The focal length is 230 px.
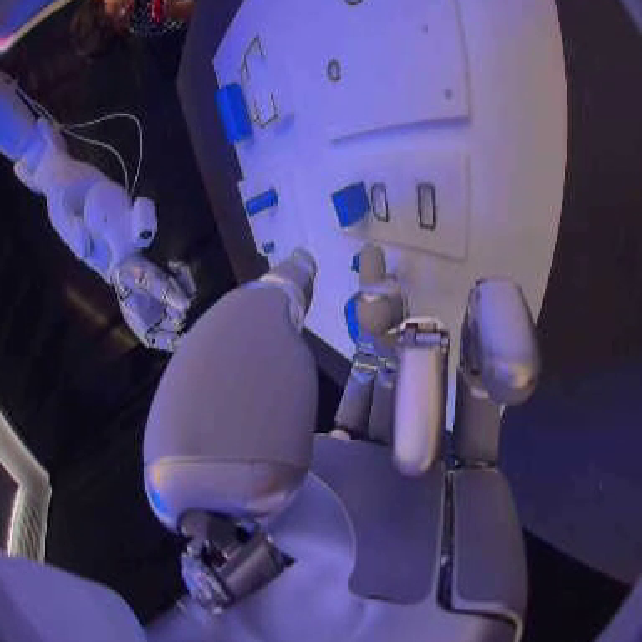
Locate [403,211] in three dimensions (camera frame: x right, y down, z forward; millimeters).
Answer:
(56, -59, 140)

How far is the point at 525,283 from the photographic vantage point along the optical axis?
3.84 inches

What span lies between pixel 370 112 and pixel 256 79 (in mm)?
132

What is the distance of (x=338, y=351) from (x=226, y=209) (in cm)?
37.3

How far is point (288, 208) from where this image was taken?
0.250 metres

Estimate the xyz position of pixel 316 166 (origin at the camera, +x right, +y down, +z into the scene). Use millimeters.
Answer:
(-4, -111, 185)

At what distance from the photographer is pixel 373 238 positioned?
0.174 m

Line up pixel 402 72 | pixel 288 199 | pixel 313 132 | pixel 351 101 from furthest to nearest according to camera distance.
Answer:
pixel 288 199 → pixel 313 132 → pixel 351 101 → pixel 402 72

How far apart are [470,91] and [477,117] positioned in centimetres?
1.2

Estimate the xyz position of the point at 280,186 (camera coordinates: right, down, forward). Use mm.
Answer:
(-48, -126, 244)

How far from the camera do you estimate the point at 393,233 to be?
155 mm

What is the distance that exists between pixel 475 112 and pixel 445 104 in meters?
0.016

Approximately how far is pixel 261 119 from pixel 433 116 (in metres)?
0.169

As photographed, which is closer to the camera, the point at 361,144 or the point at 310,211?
the point at 361,144

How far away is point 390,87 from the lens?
0.101m

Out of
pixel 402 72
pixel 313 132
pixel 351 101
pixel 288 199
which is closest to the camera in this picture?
pixel 402 72

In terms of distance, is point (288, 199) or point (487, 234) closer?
point (487, 234)

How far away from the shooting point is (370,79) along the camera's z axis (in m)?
0.106

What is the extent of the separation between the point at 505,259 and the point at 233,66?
0.330m

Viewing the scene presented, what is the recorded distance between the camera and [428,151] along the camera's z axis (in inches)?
4.26

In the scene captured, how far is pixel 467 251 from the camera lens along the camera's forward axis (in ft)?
0.395

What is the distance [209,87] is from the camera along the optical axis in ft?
0.925

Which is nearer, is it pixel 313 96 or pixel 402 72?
pixel 402 72
